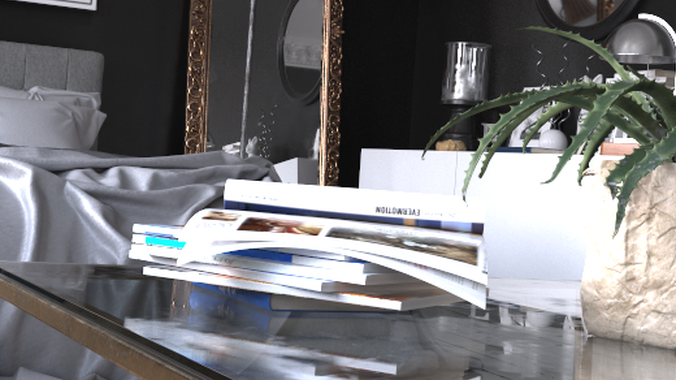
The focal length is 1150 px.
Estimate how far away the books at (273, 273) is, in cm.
136.7
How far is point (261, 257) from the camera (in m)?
1.367
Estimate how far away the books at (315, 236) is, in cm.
131.3
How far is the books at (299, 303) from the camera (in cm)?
139.0
